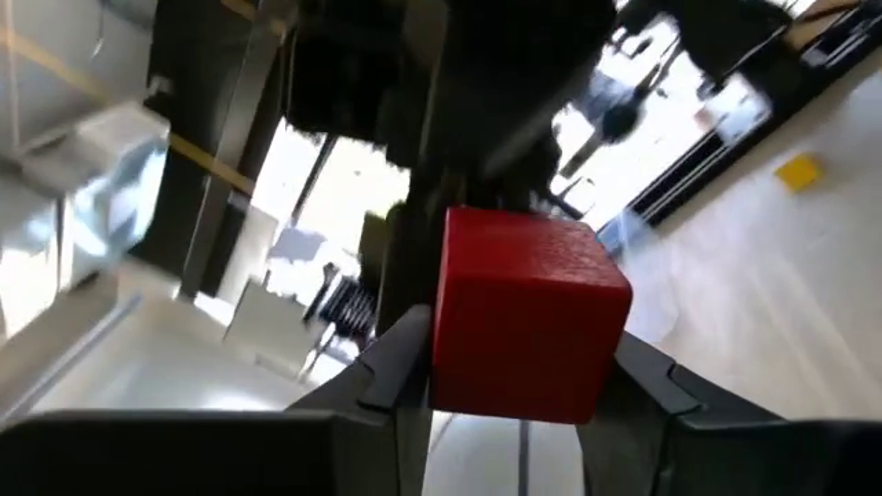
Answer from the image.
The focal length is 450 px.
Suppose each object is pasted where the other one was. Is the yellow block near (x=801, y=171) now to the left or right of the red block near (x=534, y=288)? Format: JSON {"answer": "left"}
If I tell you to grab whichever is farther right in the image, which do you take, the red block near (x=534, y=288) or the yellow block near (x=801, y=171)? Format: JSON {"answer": "the yellow block"}
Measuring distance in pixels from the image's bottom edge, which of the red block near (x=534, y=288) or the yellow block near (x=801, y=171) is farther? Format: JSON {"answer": "the yellow block"}
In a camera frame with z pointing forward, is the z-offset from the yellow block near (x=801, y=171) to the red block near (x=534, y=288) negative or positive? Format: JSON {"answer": "negative"}
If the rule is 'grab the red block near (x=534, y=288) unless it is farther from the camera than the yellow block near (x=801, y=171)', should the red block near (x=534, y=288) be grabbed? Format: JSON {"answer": "yes"}
